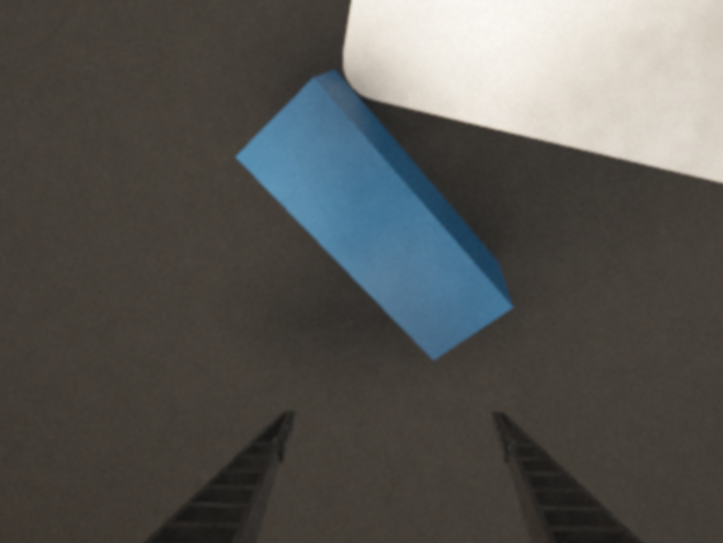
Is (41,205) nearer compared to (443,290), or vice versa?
(443,290)

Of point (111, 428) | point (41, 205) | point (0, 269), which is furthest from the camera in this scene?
point (111, 428)

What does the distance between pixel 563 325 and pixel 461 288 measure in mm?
92

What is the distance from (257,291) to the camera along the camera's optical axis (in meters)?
0.290

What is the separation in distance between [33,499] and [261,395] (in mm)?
214

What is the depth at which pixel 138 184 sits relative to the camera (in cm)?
27.1

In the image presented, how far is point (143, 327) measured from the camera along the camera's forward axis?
0.309 meters

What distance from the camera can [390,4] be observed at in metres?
0.222

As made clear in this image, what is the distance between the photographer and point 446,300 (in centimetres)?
22.3

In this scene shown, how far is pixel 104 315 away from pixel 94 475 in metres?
0.139

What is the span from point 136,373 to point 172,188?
128mm

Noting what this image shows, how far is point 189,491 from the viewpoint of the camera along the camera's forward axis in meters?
0.365

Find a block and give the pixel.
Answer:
(378,215)

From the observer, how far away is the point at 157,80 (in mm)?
248

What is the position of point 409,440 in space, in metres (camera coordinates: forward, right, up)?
(0.323, 0.031, -0.108)

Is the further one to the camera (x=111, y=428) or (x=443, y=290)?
(x=111, y=428)

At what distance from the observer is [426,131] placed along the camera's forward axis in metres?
0.243

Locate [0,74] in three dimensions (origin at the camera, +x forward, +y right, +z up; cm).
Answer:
(25.5, -17.4, 9.5)
